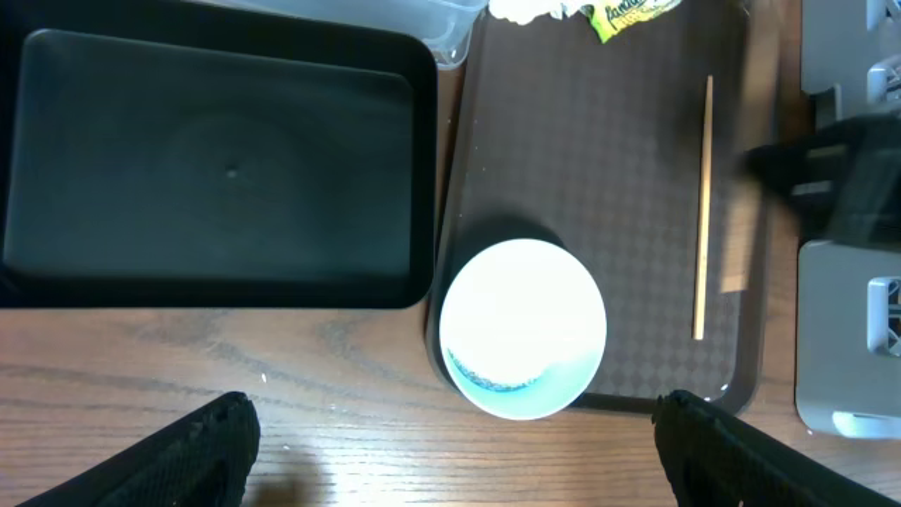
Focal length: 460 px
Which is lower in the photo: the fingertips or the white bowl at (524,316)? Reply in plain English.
The fingertips are lower in the photo.
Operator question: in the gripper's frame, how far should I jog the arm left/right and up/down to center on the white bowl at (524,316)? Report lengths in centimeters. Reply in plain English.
To center the white bowl at (524,316) on the tool axis, the gripper moves 5.3 centimeters right and 12.0 centimeters down.
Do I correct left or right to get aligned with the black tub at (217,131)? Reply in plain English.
To grasp the black tub at (217,131), the jaws have to slide left.
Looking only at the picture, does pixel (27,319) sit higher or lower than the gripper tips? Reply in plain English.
Pixel (27,319) is higher in the picture.
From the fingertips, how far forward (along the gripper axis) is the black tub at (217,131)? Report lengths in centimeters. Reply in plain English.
Ignoring sideways offset, the black tub at (217,131) is ahead of the fingertips along the gripper's pointing direction by 24.2 centimeters.
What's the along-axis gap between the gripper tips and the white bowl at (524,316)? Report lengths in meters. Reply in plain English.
Along the gripper's pointing direction, the white bowl at (524,316) lies ahead of the fingertips by 0.217 meters.
